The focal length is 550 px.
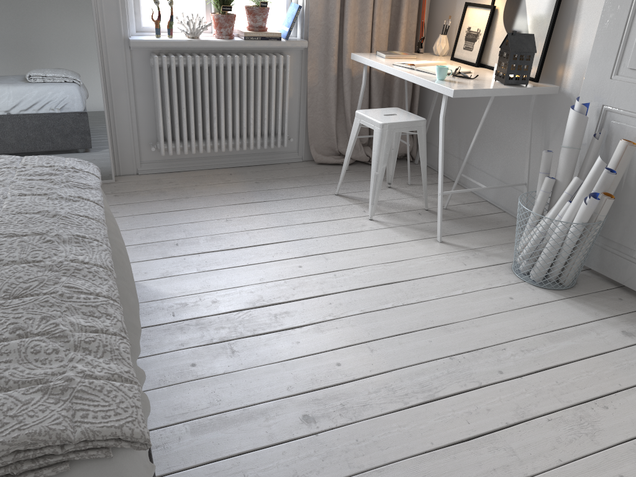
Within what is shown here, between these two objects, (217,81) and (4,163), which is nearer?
(4,163)

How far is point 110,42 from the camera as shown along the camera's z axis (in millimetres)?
3124

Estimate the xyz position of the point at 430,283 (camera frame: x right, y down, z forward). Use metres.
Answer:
(0.51, 0.21, 2.48)

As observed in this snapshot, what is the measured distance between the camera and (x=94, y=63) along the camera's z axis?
3085mm

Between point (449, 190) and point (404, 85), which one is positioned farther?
point (404, 85)

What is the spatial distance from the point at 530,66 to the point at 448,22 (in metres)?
0.97

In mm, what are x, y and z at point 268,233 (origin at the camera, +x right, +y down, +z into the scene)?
(-255, -14, 2841)

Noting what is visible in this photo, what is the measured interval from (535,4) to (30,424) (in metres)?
2.91

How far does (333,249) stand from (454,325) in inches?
30.1

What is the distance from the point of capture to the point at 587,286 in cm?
254

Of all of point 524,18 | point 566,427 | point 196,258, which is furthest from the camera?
point 524,18

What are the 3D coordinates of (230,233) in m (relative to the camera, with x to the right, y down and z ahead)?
(-0.45, -0.02, 2.82)

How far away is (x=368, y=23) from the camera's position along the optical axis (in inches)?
139

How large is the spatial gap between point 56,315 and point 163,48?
8.19ft

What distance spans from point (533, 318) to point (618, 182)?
27.7 inches

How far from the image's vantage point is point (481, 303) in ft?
7.74

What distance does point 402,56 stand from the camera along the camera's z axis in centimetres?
332

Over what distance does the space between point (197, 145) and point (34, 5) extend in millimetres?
1140

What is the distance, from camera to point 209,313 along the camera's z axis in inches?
85.7

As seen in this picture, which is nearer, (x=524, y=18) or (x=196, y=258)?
(x=196, y=258)

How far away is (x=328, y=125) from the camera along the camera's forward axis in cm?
377

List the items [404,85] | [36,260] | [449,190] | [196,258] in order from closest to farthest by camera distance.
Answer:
[36,260] → [196,258] → [449,190] → [404,85]

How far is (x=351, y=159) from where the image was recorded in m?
3.88
